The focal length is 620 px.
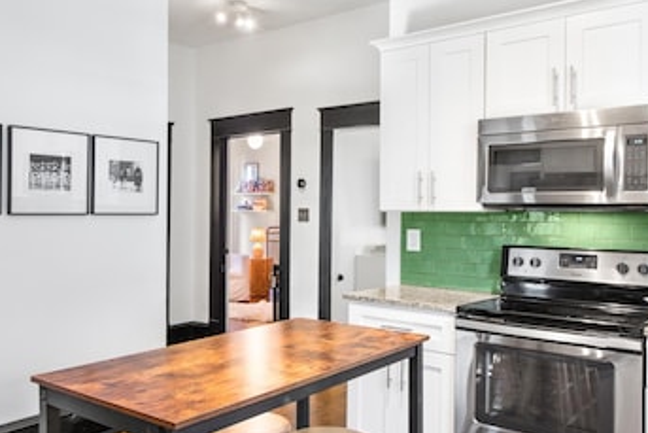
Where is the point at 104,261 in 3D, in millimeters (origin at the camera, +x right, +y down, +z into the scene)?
(-1355, 281, 3723)

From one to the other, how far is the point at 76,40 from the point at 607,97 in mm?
2820

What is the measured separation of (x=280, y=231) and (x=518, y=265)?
252 centimetres

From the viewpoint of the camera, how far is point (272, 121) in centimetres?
555

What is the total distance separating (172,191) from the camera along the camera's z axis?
6073 mm

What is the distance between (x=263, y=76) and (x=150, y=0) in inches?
69.6

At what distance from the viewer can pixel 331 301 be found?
5.11 meters

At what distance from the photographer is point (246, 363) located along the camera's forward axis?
1.91 meters

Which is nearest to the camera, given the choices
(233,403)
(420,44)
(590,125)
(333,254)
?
(233,403)

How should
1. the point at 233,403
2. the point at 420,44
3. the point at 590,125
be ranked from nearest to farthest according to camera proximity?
the point at 233,403
the point at 590,125
the point at 420,44

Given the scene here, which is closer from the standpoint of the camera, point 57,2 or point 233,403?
point 233,403

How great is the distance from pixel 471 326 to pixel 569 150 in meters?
0.93

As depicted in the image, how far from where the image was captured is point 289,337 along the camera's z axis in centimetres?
231

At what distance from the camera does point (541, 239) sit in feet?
11.1

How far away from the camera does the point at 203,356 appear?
1995 mm

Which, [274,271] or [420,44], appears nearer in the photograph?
[420,44]

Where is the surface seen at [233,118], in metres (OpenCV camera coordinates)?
(-0.87, -0.92, 5.86)

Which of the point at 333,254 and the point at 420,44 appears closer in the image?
the point at 420,44

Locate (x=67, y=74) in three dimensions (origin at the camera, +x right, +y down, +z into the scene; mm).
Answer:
(-1480, -811, 3491)

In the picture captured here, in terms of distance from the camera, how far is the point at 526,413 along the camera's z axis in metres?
2.80

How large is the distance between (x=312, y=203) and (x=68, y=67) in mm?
2336

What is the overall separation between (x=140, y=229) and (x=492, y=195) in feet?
7.12

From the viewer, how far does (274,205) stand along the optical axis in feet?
19.0
